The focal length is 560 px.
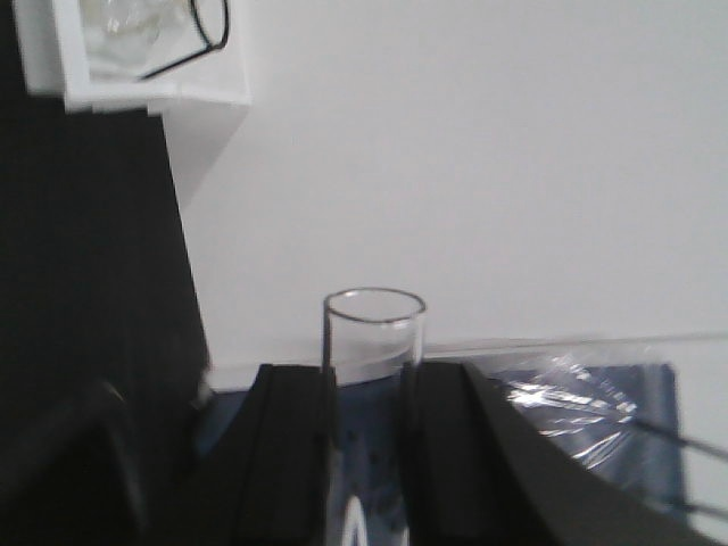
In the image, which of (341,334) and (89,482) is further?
(89,482)

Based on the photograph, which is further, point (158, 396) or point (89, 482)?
point (158, 396)

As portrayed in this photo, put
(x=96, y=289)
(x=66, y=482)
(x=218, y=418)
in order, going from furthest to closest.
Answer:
(x=218, y=418) > (x=96, y=289) > (x=66, y=482)

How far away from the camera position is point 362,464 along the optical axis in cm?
10.6

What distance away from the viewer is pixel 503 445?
8.3 cm

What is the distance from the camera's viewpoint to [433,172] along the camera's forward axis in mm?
638

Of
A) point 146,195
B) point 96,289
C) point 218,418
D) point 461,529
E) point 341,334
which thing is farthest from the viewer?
point 218,418

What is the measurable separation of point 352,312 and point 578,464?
56mm

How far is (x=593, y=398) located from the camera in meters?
0.644

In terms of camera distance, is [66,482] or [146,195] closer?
[66,482]

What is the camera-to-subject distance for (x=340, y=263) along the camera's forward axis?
0.673m

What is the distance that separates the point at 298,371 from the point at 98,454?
51.9 cm

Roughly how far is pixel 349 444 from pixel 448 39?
1.875ft

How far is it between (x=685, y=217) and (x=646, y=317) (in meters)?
0.120

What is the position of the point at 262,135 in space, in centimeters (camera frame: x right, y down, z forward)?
(-11.5, -13.6, 64.6)

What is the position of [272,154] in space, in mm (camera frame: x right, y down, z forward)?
(-104, -116, 650)

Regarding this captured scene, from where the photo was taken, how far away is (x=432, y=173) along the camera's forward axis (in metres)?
0.638

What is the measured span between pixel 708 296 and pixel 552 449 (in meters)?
0.668

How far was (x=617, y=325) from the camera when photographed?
65.9 cm

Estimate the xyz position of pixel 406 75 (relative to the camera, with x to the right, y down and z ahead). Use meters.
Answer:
(0.047, -0.195, 0.616)

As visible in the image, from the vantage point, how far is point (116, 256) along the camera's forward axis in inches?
23.29

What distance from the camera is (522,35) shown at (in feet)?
1.956

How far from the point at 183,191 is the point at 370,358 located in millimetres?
606
